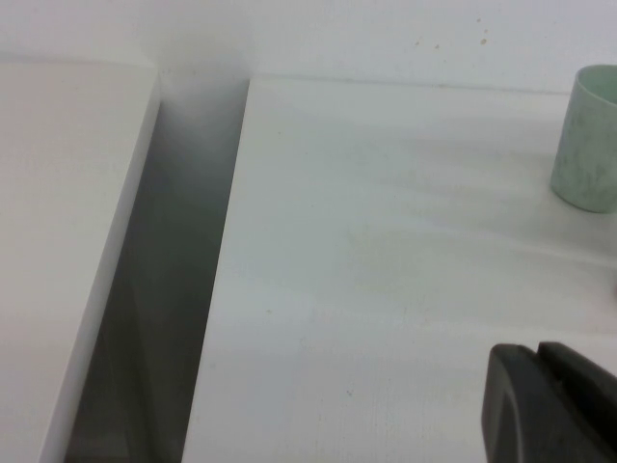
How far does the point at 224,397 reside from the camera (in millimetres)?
281

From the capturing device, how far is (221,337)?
310 mm

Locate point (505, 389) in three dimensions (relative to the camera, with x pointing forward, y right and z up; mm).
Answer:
(98, 34, -25)

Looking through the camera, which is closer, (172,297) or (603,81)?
(603,81)

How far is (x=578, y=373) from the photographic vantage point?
0.096 meters

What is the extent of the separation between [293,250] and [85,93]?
273 mm

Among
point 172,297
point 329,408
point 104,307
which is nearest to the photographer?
point 329,408

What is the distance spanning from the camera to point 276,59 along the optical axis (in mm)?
567

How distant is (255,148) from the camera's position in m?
0.463

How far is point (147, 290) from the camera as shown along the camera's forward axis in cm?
75.5

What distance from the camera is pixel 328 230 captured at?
1.274 feet

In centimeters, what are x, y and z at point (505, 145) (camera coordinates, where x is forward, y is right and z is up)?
(49.7, 17.0, 8.0)

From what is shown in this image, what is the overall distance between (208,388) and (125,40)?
0.395 m

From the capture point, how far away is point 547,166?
47.3 centimetres

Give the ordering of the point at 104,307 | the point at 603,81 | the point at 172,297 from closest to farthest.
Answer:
the point at 104,307, the point at 603,81, the point at 172,297

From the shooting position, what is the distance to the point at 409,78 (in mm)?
579

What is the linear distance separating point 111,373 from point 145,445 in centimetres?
17.9

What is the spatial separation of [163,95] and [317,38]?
0.542ft

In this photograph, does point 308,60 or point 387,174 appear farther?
point 308,60

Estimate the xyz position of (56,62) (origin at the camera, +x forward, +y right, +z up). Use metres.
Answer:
(0.561, -0.237, 0.169)

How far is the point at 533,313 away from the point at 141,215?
18.74 inches

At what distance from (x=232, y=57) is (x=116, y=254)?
26.8cm

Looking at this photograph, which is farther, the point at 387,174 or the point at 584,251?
the point at 387,174
